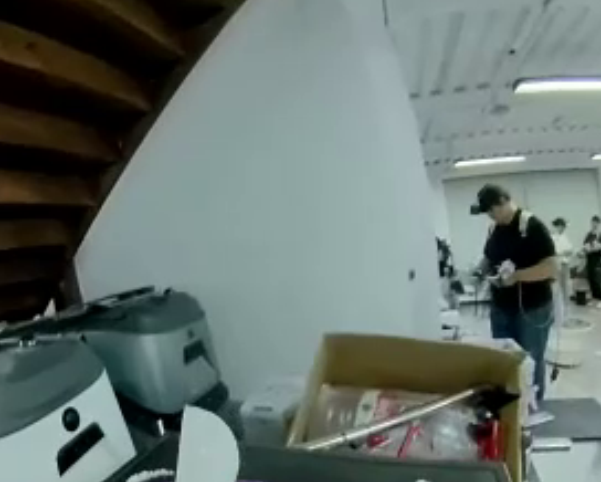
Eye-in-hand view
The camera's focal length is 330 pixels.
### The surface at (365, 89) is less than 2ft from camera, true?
no

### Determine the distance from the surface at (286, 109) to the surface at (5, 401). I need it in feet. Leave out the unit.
4.7

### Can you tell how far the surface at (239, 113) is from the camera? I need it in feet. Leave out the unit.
4.9

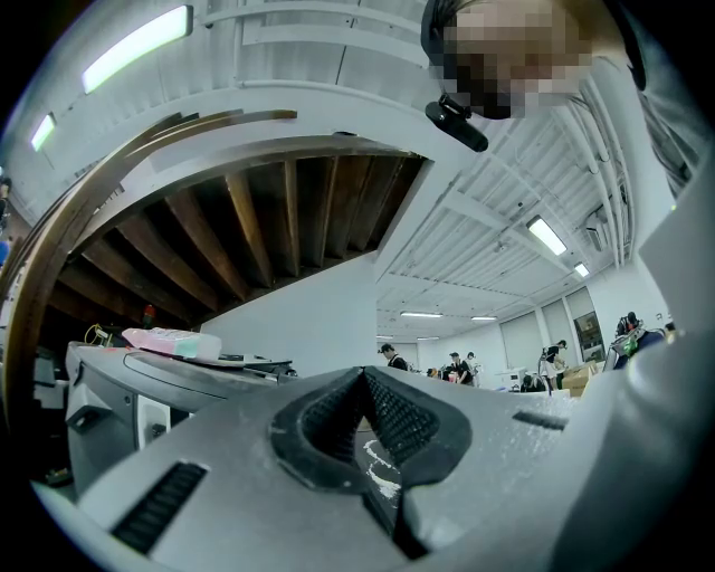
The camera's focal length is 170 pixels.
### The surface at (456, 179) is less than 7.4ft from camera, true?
yes

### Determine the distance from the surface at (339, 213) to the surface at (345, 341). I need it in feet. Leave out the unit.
4.1

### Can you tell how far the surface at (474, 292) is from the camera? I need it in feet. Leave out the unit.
11.4

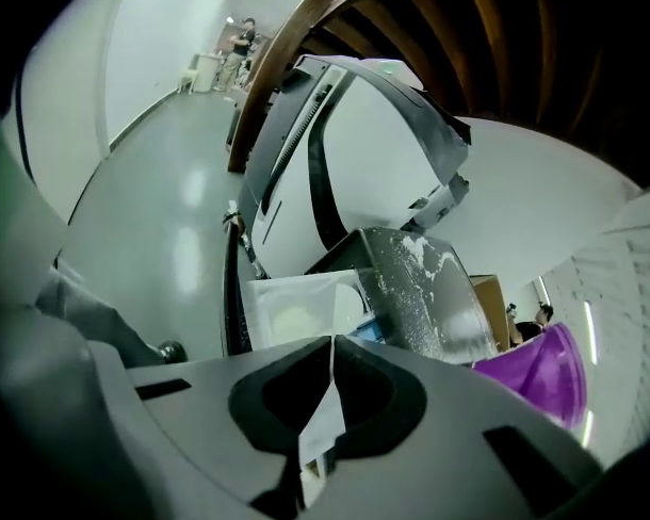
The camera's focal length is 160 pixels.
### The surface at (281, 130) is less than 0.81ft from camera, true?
no

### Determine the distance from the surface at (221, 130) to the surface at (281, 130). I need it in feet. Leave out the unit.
6.2

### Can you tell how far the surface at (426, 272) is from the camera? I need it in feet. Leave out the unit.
0.8

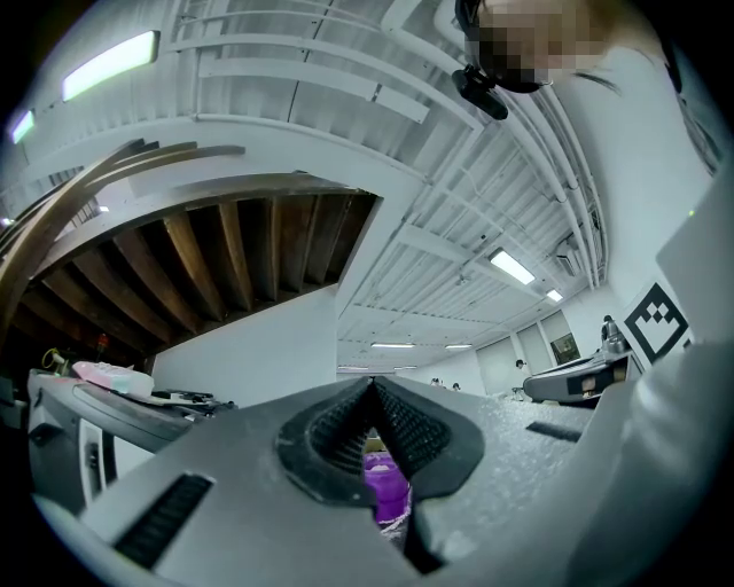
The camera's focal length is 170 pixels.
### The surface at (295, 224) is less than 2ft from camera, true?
no

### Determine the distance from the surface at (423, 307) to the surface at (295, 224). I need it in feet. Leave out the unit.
9.0

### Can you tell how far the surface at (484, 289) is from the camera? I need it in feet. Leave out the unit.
9.1

